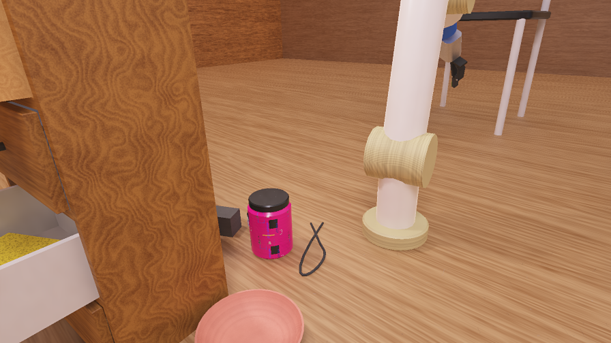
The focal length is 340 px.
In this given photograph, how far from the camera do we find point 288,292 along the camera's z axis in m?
0.600

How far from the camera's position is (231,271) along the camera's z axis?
0.656 meters

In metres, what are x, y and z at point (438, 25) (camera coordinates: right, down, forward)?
(0.234, -0.256, 0.604)

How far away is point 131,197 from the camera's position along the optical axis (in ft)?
1.311

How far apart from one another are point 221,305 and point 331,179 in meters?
0.570

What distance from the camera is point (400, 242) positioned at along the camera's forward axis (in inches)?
27.21

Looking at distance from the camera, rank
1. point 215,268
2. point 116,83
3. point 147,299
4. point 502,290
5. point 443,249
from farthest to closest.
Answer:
point 443,249
point 502,290
point 215,268
point 147,299
point 116,83

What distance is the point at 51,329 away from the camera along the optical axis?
53.9cm

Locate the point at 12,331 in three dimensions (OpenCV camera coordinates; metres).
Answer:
(-0.298, 0.163, 0.350)

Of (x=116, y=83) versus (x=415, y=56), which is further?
(x=415, y=56)

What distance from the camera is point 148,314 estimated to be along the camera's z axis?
1.495 feet

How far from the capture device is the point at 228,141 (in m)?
1.404

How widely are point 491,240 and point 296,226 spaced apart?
1.379 feet

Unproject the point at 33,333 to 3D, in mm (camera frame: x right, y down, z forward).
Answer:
(-290, 172, 366)

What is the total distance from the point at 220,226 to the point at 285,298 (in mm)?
277

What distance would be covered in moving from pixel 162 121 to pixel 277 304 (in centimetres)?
33.0

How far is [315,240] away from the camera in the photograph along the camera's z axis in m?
0.743

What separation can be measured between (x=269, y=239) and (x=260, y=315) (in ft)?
0.498

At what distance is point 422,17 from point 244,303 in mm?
568

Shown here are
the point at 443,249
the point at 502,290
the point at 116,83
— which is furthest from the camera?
the point at 443,249

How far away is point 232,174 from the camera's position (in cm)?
108.6

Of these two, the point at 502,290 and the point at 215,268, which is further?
the point at 502,290
